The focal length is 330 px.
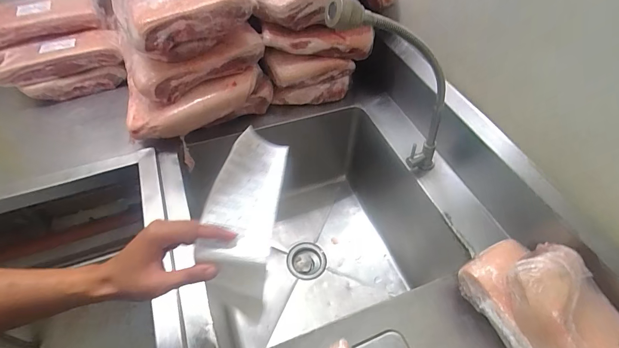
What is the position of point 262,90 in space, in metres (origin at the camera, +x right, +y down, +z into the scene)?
(-0.125, -0.223, 0.879)

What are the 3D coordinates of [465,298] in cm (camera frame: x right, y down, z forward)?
(27.4, 22.0, 57.9)

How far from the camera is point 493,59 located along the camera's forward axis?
2.083 feet

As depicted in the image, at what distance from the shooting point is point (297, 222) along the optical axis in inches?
42.64

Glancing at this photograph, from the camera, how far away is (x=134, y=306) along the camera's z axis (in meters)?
1.44

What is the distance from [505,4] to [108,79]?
3.530 feet

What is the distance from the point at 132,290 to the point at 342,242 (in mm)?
768

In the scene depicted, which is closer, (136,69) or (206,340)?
(206,340)

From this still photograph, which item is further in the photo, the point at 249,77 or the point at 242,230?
the point at 249,77

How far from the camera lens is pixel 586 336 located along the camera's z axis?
0.44 m

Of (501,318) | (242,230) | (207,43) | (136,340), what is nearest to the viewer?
(242,230)

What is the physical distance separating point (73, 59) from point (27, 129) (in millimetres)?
268

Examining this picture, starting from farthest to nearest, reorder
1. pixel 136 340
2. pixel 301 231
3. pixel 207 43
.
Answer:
1. pixel 136 340
2. pixel 301 231
3. pixel 207 43

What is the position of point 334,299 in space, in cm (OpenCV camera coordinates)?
(6.9, 35.2, 92.3)

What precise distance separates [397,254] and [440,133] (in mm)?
606

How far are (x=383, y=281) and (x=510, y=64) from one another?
64.0 cm

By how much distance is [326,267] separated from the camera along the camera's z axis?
3.285 ft

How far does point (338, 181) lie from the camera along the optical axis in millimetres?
1185

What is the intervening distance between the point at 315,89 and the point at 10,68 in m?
0.80

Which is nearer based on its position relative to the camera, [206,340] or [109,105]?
[206,340]

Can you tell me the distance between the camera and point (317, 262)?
1.01 m

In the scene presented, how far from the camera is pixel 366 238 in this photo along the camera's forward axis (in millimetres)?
1062

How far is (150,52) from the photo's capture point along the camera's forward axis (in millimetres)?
712
